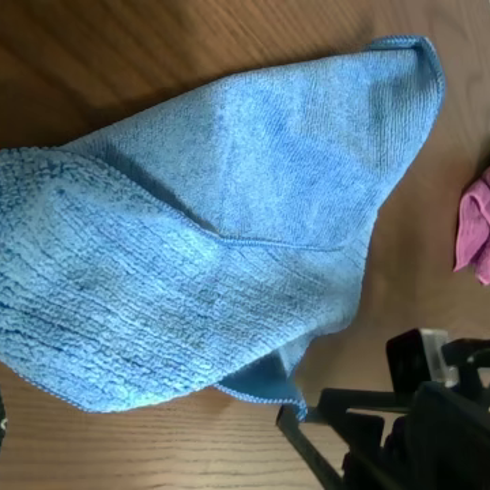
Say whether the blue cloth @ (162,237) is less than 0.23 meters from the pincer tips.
Yes.
